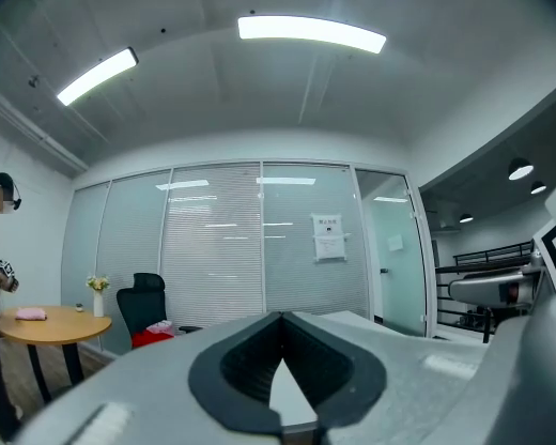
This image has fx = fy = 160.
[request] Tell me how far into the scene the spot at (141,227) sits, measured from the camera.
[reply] approximately 1.50 metres
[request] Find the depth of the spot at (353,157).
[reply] approximately 1.89 metres
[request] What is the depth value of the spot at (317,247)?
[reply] approximately 1.55 metres
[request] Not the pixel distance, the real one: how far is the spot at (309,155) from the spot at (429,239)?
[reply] approximately 1.89 metres
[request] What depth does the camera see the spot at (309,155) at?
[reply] approximately 1.85 metres
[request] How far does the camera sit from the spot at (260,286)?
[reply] approximately 1.42 metres
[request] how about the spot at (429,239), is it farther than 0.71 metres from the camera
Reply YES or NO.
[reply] YES
